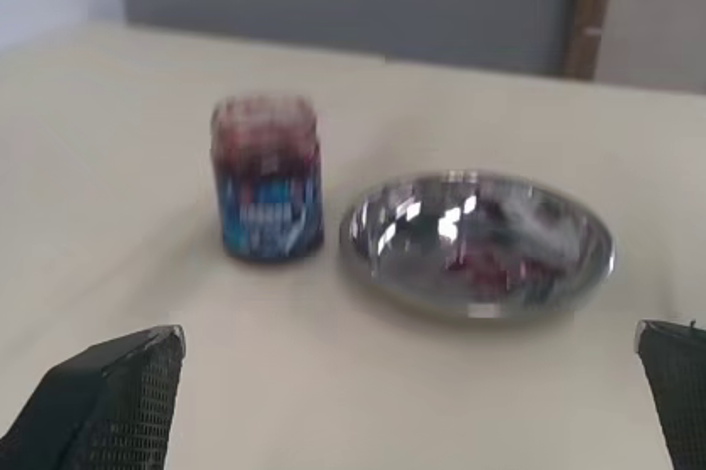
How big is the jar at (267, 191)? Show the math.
Actual span ~ 8.6 cm
Endpoints: (263, 95), (270, 260)
Apparent span = sqrt((270 - 263)**2 + (260 - 95)**2) = 165 px
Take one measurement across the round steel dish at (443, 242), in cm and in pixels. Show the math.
Actual span ~ 13.8 cm
Endpoints: (339, 235), (614, 254)
Apparent span = sqrt((614 - 339)**2 + (254 - 235)**2) = 276 px
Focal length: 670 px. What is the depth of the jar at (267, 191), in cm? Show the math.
Depth = focal length * actual span / apparent span = 670 * 8.6 / 165 = 34.9 cm
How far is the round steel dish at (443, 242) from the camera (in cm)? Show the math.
Depth = focal length * actual span / apparent span = 670 * 13.8 / 276 = 33.5 cm
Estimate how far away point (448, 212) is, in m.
0.387
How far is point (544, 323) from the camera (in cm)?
32.5
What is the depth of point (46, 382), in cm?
7.5
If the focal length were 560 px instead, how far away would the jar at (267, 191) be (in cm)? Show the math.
Depth = focal length * actual span / apparent span = 560 * 8.6 / 165 = 29.2 cm
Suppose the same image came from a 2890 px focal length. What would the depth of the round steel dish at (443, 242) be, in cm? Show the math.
Depth = focal length * actual span / apparent span = 2890 * 13.8 / 276 = 144.5 cm
